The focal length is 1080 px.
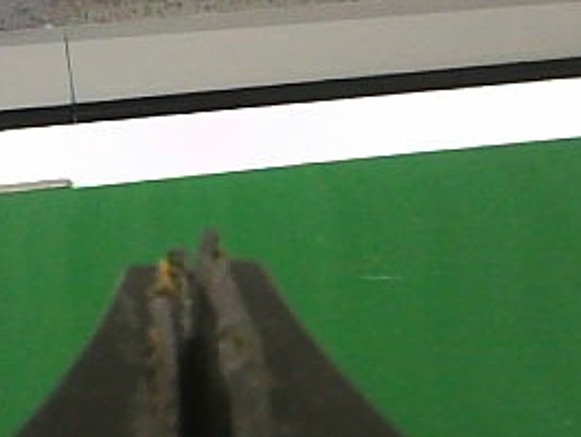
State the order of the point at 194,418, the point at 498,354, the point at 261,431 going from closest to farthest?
the point at 261,431, the point at 194,418, the point at 498,354

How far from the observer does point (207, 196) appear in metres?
0.372

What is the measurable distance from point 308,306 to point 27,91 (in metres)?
0.293

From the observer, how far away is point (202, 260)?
0.327 meters

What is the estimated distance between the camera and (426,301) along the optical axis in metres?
0.321

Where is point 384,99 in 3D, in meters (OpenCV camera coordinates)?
(0.049, -0.062, 0.571)

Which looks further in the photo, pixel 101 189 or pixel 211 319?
pixel 101 189

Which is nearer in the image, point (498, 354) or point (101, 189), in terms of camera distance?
point (498, 354)

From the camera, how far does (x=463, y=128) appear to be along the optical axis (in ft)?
1.782

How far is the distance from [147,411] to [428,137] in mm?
466

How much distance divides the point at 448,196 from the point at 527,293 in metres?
0.055

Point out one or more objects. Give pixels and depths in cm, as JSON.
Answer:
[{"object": "belt", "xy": [468, 269], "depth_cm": 33.6}]

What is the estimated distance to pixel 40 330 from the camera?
0.311 meters

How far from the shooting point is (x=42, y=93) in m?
0.561

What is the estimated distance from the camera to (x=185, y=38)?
0.555m

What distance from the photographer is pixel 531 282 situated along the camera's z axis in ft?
1.083

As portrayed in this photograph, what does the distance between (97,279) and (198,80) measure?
0.846 ft

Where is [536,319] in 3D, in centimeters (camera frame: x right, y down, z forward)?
(6.8, 2.7, 31.6)
